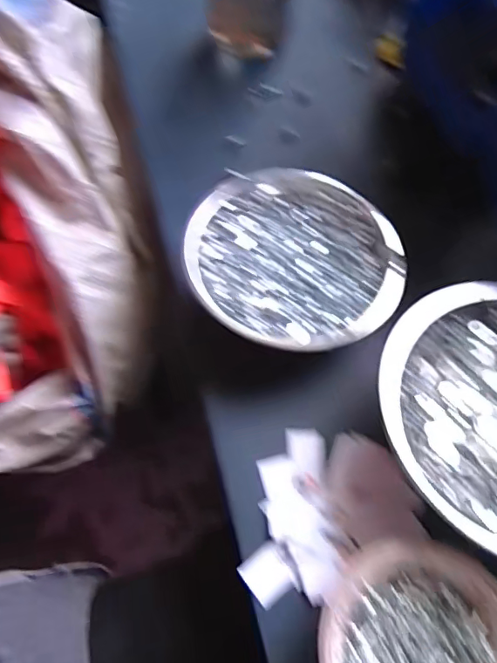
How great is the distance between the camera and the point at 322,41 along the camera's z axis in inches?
25.47

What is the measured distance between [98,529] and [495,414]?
76.3 centimetres

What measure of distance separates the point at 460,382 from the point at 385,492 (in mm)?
95

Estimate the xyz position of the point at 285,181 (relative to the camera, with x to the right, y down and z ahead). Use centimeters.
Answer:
(3.3, -13.3, 44.8)

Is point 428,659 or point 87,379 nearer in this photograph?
point 428,659

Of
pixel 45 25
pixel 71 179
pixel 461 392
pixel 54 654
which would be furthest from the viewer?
pixel 45 25

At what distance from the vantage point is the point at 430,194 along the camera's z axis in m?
0.526

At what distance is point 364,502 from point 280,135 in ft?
1.249

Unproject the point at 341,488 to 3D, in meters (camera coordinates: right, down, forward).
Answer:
(0.068, 0.115, 0.373)

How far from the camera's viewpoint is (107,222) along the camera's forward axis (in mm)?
534

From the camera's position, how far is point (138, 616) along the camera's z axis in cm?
42.3

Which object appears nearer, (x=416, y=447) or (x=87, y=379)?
(x=416, y=447)

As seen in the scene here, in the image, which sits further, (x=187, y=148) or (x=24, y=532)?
(x=24, y=532)

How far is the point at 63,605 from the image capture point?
451 millimetres

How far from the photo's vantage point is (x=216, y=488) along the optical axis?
89.8 centimetres

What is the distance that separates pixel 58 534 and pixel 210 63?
2.583 feet

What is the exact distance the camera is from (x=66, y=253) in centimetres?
50.3

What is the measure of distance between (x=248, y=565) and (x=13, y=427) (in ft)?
0.985

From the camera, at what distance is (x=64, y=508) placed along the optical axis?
0.904m

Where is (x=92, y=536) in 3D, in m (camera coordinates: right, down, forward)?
(-0.273, 0.361, 0.891)

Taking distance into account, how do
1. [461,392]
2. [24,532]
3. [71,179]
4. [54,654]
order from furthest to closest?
[24,532], [71,179], [54,654], [461,392]

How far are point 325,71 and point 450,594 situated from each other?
55.8cm

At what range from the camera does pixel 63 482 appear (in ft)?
3.006
